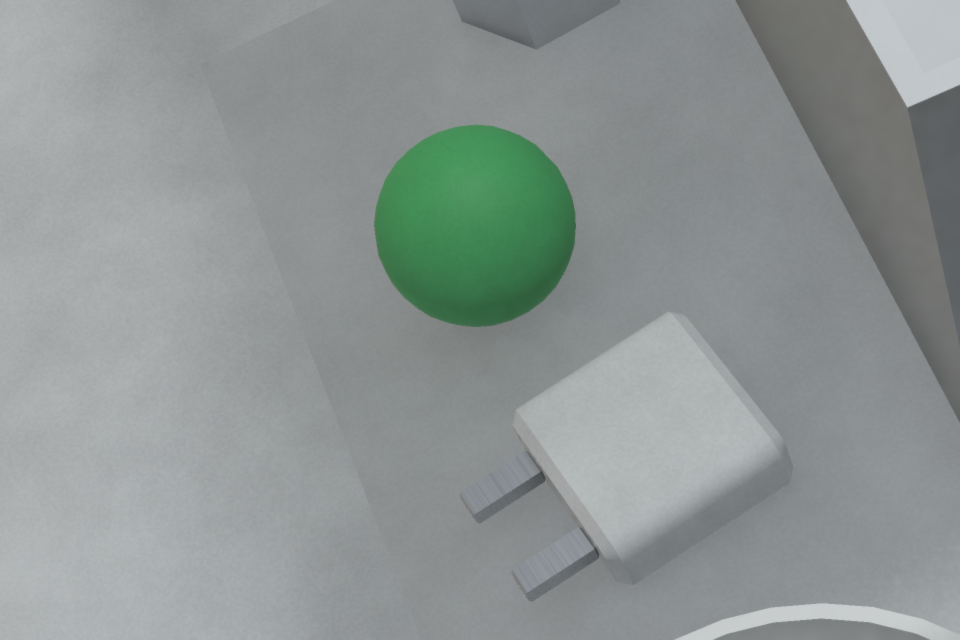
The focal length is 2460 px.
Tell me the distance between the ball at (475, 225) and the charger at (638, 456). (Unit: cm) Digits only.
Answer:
5.8
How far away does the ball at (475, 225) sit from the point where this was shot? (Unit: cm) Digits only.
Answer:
50.1
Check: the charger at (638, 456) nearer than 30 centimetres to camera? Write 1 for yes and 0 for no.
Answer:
0
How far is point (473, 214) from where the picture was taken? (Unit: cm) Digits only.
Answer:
50.1
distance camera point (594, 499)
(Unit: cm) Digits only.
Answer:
48.3
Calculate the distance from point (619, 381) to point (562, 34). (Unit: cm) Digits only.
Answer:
11.0
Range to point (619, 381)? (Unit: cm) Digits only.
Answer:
49.6
